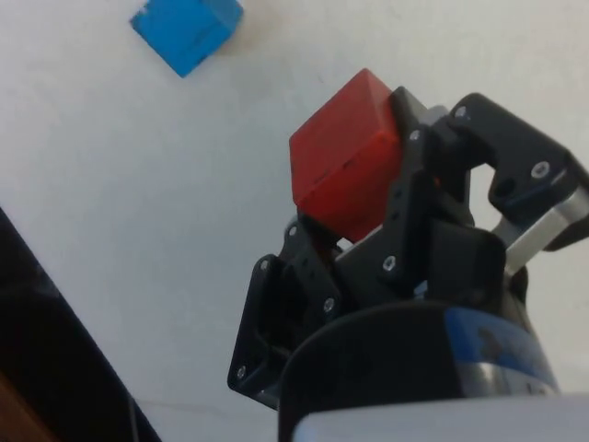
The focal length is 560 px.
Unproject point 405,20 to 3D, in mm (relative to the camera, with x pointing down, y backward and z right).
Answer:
(-149, -401, 78)

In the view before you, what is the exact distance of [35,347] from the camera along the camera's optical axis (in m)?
0.746

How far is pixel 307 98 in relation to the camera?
0.444m

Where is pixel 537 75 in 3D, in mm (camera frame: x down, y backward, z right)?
(-115, -417, 179)

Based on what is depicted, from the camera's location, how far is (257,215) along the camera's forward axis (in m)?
0.519

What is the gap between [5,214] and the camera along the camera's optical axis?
0.547m

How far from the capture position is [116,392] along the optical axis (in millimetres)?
769

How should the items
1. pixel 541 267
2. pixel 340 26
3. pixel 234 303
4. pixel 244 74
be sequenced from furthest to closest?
pixel 234 303
pixel 541 267
pixel 244 74
pixel 340 26

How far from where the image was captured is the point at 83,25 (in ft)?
1.390

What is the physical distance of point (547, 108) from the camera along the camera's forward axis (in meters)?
0.432

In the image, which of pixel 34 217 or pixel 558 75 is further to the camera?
pixel 34 217

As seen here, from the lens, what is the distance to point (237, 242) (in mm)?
542

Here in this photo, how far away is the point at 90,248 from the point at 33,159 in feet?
0.344

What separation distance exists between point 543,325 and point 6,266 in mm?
612

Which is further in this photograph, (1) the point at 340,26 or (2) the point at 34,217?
(2) the point at 34,217

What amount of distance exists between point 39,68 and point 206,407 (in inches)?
17.80

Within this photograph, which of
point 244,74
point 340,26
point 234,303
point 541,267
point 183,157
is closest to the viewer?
point 340,26

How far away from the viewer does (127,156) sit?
1.613 ft

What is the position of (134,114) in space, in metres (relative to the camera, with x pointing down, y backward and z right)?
(-0.096, -0.466, -0.134)

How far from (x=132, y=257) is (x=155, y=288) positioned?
1.80 inches

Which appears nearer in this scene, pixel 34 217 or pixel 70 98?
pixel 70 98

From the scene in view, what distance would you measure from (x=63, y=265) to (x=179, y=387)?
21.5cm

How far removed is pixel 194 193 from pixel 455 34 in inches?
10.06
